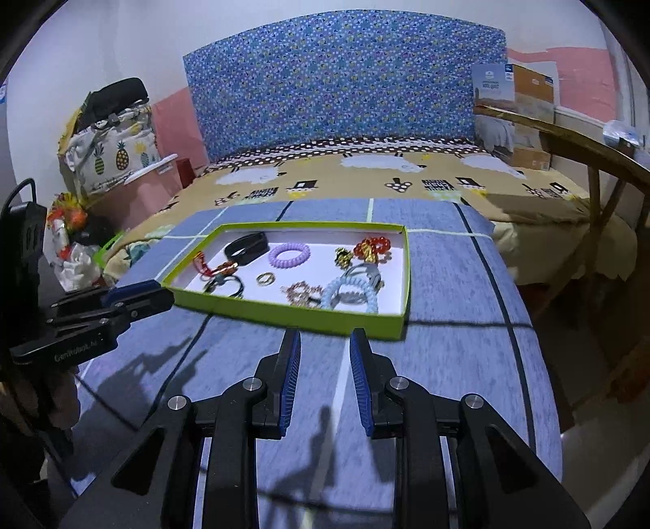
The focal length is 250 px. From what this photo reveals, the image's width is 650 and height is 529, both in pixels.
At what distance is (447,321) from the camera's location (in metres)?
0.21

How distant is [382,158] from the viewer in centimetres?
96.9

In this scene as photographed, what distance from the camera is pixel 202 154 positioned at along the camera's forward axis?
1381mm

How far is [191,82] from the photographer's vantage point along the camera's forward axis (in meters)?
1.07

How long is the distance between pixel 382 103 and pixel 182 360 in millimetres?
1447

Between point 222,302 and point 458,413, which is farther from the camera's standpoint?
point 222,302

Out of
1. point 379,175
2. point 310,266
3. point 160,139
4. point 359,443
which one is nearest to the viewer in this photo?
point 359,443

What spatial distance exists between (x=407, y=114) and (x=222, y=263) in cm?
133.4

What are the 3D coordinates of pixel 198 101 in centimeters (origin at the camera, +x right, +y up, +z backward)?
(-79.3, 108.5, -116.5)

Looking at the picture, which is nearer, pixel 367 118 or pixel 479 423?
pixel 479 423

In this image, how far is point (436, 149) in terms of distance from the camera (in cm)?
106.4

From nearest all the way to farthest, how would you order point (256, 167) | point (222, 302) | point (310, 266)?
point (222, 302)
point (310, 266)
point (256, 167)

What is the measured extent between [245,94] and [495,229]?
144.0 cm

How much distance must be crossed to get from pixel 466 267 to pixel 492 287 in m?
0.04

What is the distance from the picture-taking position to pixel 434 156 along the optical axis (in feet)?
3.20

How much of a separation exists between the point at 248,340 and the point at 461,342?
0.20 meters

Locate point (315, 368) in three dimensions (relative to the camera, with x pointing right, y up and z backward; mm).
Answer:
(-7, -79, -197)

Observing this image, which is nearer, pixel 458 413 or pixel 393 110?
pixel 458 413

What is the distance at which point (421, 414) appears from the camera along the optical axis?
0.06m

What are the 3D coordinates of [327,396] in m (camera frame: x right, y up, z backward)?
(0.003, -0.094, -0.175)

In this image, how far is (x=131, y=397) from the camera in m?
0.17

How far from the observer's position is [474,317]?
0.21 meters

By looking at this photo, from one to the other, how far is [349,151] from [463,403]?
4.047ft
